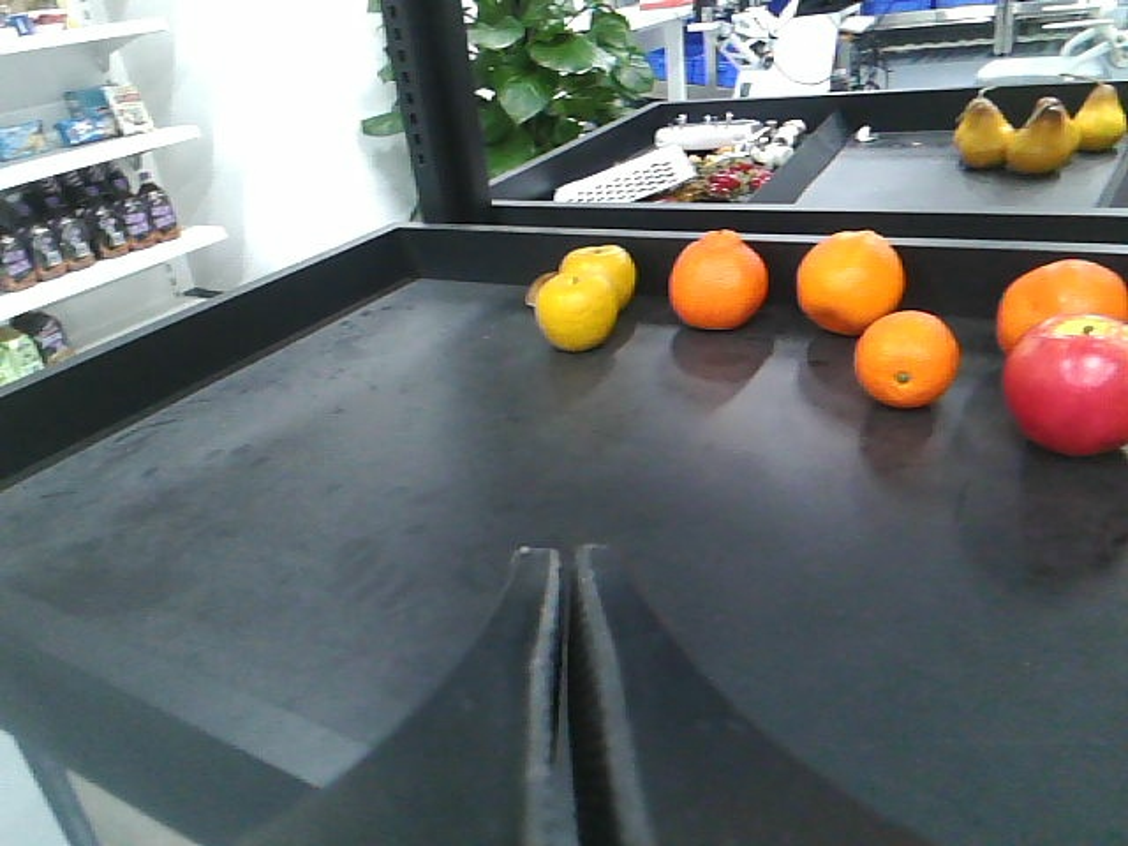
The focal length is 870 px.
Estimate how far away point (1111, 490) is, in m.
0.57
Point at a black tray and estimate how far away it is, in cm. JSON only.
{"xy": [903, 184], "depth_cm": 128.5}
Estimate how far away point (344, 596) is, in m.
0.56
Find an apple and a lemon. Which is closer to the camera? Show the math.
Apple: at (1067, 369), depth ≈ 57.2 cm
Lemon: at (577, 307), depth ≈ 85.4 cm
Comparison: 57.2 < 85.4
Closer to the camera: apple
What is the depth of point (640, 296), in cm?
101.1
